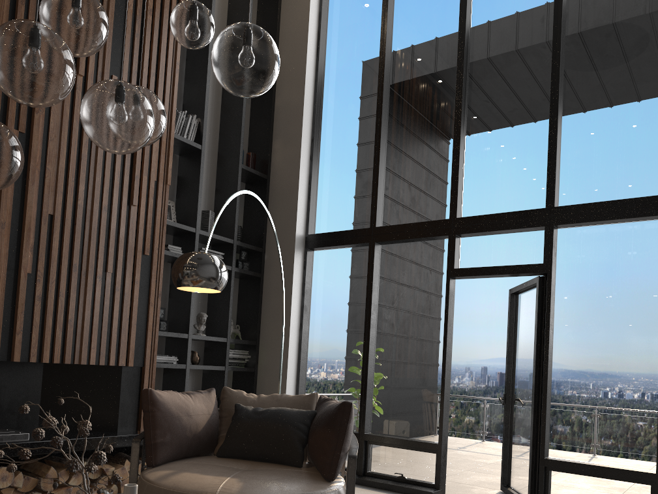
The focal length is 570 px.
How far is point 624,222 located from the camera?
456 cm

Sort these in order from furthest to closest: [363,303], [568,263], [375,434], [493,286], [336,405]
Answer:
[493,286] → [363,303] → [375,434] → [568,263] → [336,405]

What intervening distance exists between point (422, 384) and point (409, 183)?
1.98 metres

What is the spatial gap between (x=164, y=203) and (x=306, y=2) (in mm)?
3015

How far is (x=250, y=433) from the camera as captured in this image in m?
3.83

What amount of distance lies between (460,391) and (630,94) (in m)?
19.3

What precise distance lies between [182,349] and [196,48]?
143 inches

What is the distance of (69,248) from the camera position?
14.4 ft

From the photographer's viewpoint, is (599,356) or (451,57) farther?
(451,57)

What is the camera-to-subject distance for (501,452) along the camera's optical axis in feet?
26.2

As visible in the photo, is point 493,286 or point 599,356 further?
point 493,286

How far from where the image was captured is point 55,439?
73.3 inches

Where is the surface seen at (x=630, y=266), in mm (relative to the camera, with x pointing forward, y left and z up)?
(4451, -2340, -154)

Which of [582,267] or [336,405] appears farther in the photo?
[582,267]

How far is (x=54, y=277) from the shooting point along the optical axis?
13.9 feet

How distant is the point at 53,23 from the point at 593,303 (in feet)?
13.4

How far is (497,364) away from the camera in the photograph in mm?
22090

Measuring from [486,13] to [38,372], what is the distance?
5071 mm

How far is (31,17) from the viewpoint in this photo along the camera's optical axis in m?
4.37

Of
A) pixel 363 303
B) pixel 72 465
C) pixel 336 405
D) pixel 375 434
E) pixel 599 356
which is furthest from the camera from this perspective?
pixel 363 303

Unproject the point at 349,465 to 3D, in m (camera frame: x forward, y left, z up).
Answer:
(3.38, -0.13, -1.35)

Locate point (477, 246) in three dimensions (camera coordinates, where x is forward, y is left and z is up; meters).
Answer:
(5.23, -1.35, 0.00)

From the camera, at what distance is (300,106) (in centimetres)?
650
